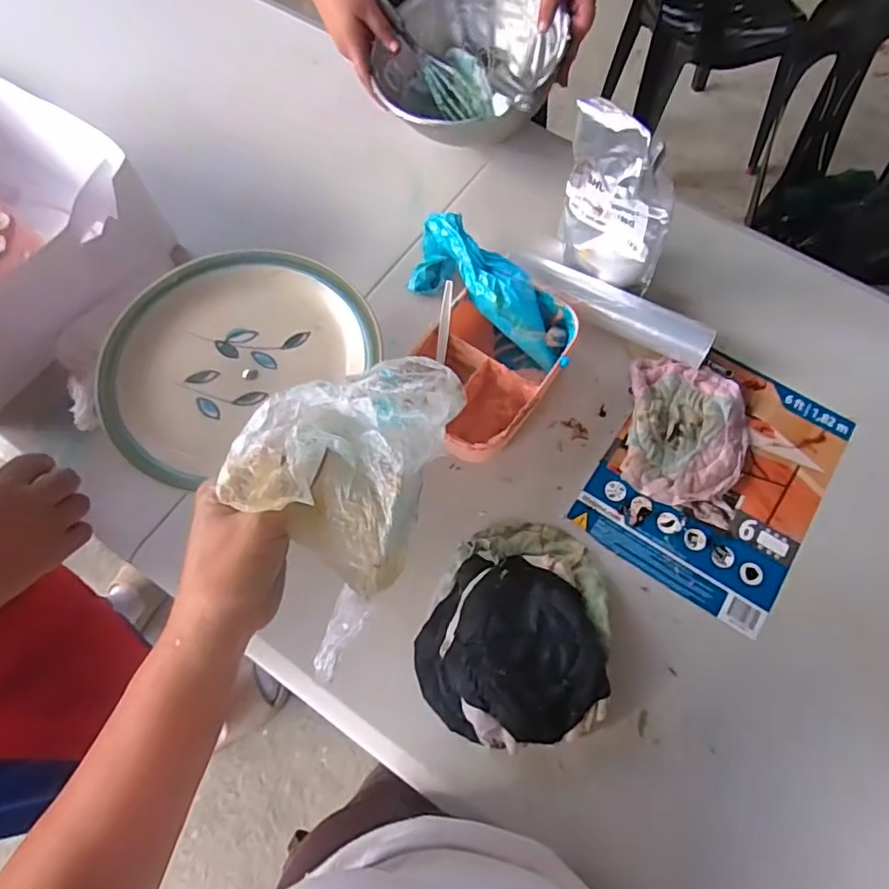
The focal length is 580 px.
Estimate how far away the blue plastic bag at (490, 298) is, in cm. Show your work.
Edges: (421, 242), (574, 335)
Physical size ≈ 20.4 cm
Size in pixels = sqrt((574 - 421)^2 + (335 - 242)^2) = 179 px
Distance from the camera = focal length * physical size / size in pixels = 580 * 20.4 / 179 = 66.1 cm
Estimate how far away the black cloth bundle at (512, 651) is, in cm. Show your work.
Edges: (511, 522), (511, 752)
Physical size ≈ 21.7 cm
Size in pixels = 752 - 522 = 230 px
Distance from the camera = focal length * physical size / size in pixels = 580 * 21.7 / 230 = 54.7 cm
